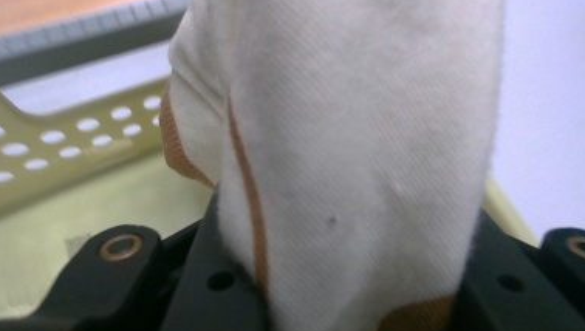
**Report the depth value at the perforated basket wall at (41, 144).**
5.9 in

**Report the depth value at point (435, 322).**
2.4 in

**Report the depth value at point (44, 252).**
6.5 in

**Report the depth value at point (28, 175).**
6.3 in

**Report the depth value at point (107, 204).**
7.0 in

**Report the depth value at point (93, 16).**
4.8 in

